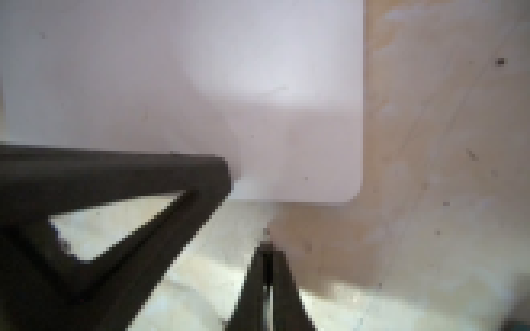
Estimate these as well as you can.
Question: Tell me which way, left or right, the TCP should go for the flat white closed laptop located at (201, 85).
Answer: left

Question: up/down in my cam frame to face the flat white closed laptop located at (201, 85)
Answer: up

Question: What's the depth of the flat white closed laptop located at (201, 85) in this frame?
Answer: 85mm

